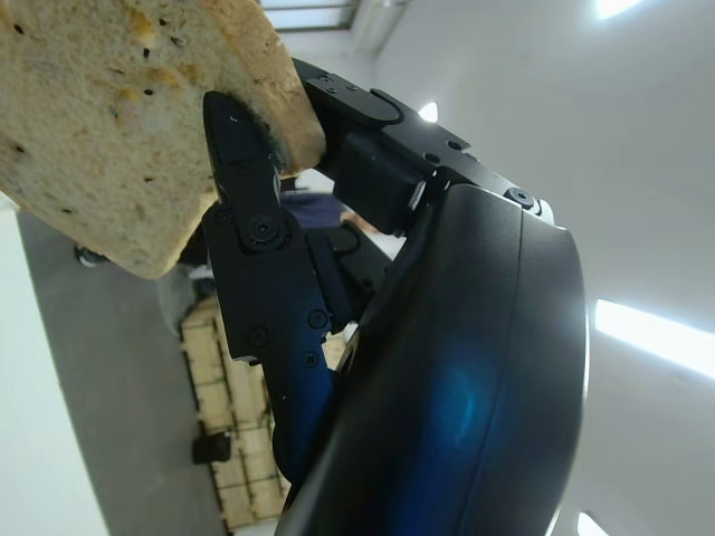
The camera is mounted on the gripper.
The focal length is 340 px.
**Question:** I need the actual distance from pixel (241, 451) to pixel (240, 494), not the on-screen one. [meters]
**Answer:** Best guess: 0.476 m.

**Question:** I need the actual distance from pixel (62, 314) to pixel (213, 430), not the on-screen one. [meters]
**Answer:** Best guess: 1.940 m.

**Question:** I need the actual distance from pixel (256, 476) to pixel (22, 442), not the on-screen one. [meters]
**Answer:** Best guess: 3.289 m.

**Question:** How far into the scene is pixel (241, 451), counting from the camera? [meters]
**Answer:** Pixel (241, 451) sits about 3.078 m away.

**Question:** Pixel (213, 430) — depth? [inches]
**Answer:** Approximately 117.6 in.

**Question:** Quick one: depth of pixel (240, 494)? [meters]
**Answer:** Depth: 3.177 m.

